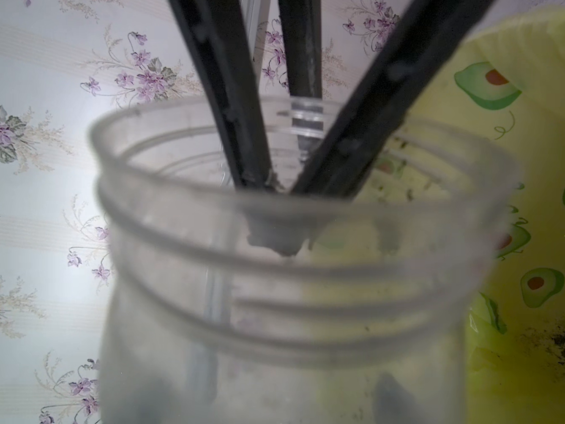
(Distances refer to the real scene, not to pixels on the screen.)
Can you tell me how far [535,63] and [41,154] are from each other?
522 millimetres

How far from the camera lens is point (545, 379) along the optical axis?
10.55 inches

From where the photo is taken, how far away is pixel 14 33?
0.376 m

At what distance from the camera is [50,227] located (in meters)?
0.387

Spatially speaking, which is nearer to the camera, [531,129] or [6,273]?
[531,129]

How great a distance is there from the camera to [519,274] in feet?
0.965

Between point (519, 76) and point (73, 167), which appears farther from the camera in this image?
point (73, 167)

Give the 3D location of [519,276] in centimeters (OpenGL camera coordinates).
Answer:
(23.9, -6.2, -29.5)

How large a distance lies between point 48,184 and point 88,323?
0.195 m

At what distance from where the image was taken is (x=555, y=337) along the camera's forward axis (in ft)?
0.979

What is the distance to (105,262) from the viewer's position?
40.8cm

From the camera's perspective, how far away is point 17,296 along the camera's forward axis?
37.1 centimetres

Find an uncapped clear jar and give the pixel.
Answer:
(287, 322)

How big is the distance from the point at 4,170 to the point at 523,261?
627 mm

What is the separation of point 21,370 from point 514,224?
0.611 m

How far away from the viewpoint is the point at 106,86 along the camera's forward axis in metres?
0.413

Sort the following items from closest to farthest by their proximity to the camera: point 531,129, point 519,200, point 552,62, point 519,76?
point 552,62, point 519,76, point 531,129, point 519,200

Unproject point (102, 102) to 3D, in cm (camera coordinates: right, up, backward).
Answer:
(-26.6, 15.0, -41.1)
